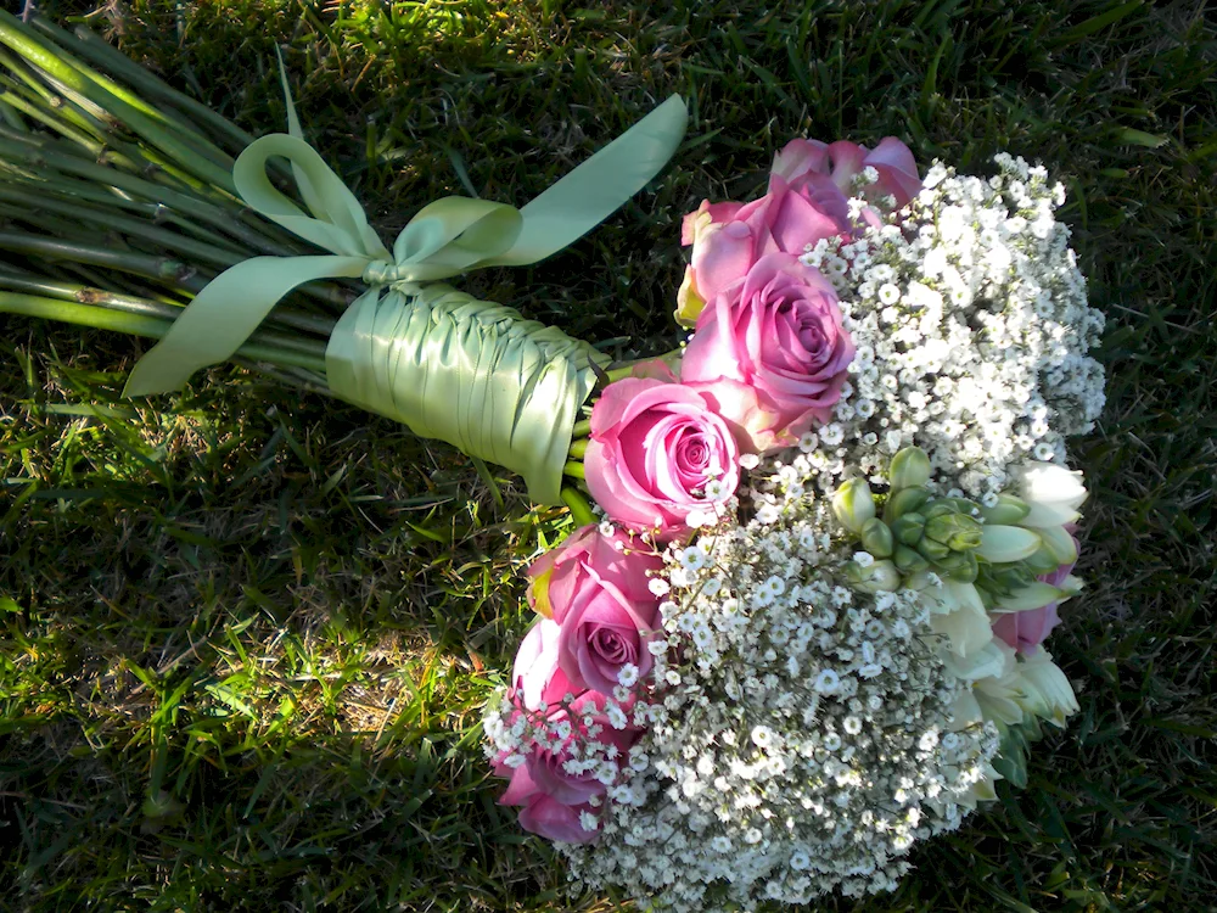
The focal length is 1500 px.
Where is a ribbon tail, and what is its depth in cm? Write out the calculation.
Position in the image: (228, 315)
Endpoints: (123, 388), (364, 257)
Size in pixels = sqrt((364 - 123)^2 + (388 - 257)^2) = 274 px
Actual size ≈ 10.0 cm
Depth = focal length * actual size / size in pixels = 1500 * 10.0 / 274 = 54.7 cm
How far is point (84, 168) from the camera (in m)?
0.570
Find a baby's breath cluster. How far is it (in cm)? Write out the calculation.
Position in the image: (963, 332)
Endpoints: (934, 474), (1007, 155)
Size in pixels = sqrt((1007 - 934)^2 + (474 - 155)^2) = 327 px
Actual size ≈ 10.4 cm
Depth = focal length * actual size / size in pixels = 1500 * 10.4 / 327 = 47.7 cm
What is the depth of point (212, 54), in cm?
62.6
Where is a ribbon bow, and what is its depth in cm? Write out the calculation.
Position in the image: (415, 245)
Endpoints: (133, 371), (678, 143)
Size in pixels = sqrt((678 - 133)^2 + (371 - 143)^2) = 591 px
Actual size ≈ 22.0 cm
Depth = focal length * actual size / size in pixels = 1500 * 22.0 / 591 = 55.8 cm
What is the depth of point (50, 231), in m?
0.594
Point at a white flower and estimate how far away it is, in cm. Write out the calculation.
Position in the image: (1049, 493)
Endpoints: (1015, 466), (1080, 516)
Size in pixels = sqrt((1080 - 1015)^2 + (516 - 466)^2) = 82 px
Actual size ≈ 2.5 cm
Depth = focal length * actual size / size in pixels = 1500 * 2.5 / 82 = 45.7 cm
